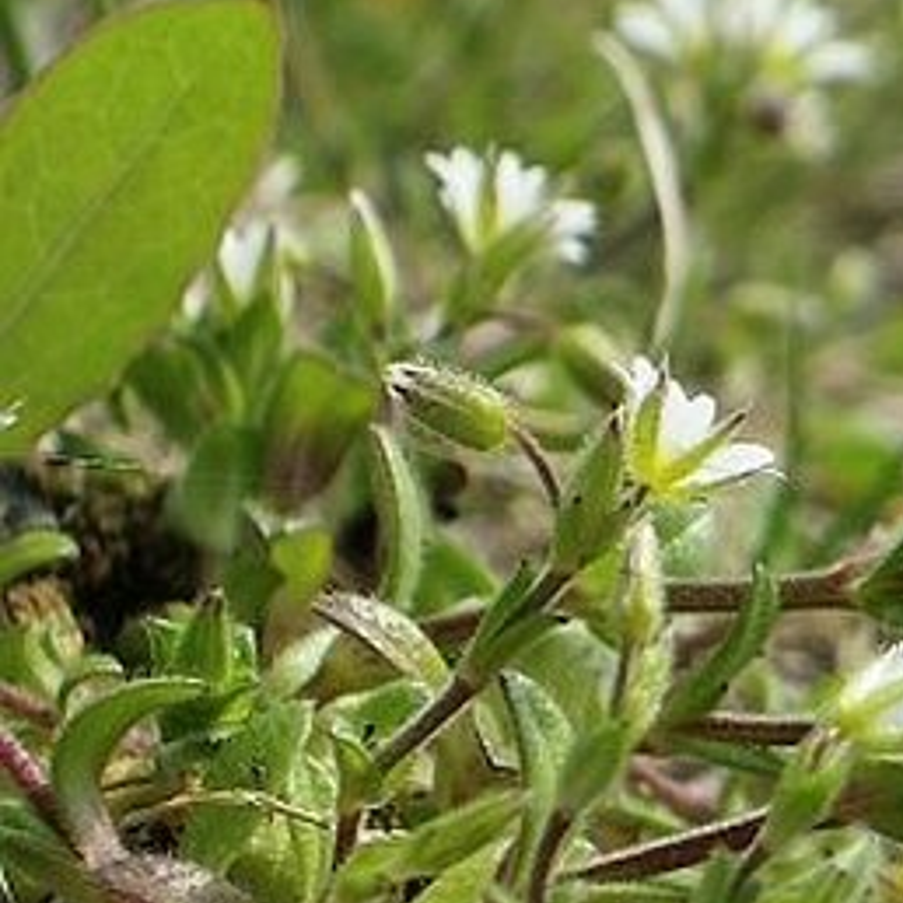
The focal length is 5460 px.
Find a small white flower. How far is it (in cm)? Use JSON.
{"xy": [743, 29], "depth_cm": 27.3}
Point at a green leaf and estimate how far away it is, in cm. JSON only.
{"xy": [96, 754], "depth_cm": 19.5}
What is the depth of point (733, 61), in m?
0.27
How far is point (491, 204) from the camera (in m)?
0.23
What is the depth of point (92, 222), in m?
0.21
